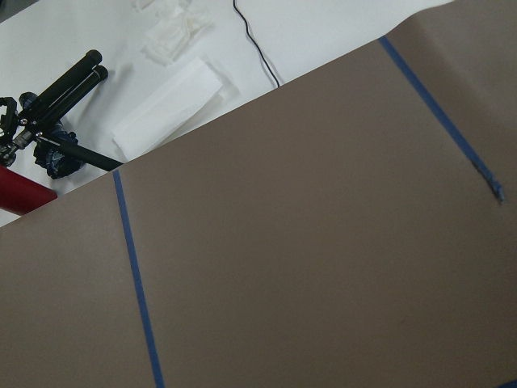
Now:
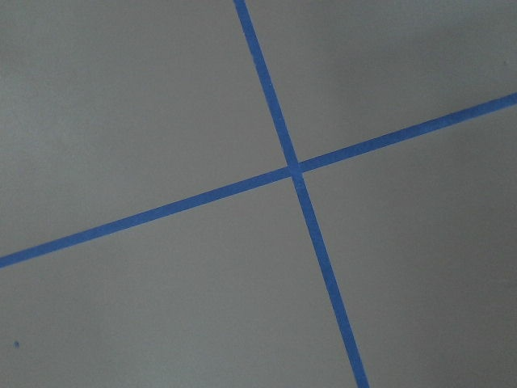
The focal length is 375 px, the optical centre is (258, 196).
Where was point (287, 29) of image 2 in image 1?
[181, 360]
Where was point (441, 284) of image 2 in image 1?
out of view
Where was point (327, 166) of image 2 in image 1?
out of view
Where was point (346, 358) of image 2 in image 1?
out of view
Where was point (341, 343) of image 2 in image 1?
out of view
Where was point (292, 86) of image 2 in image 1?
out of view
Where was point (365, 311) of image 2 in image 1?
out of view
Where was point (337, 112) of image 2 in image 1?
out of view
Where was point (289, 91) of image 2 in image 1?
out of view
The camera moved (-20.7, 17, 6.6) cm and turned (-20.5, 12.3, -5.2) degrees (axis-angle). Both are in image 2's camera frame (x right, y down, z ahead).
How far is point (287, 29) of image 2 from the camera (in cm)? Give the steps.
Same point in image 1: (181, 360)
Lens distortion: small
Without the rotation = (181, 360) rotated by (20.5, -12.3, 5.2) degrees = (93, 211)
Disparity in x = 93 - 287 = -194 px
Pixels from centre = 93 - 258 = -165 px
Depth = (focal length · move right - pixels from centre · move ahead) / disparity = (375 · (-20.7) - (-165) · 6.6) / (-194) = (-7762.5 - (-1089)) / (-194) = -6673.5 / (-194) = 34.4 cm
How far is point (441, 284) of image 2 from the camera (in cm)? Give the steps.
Same point in image 1: out of view, so can't triangulate
Depth by eye ≈ 32.9 cm
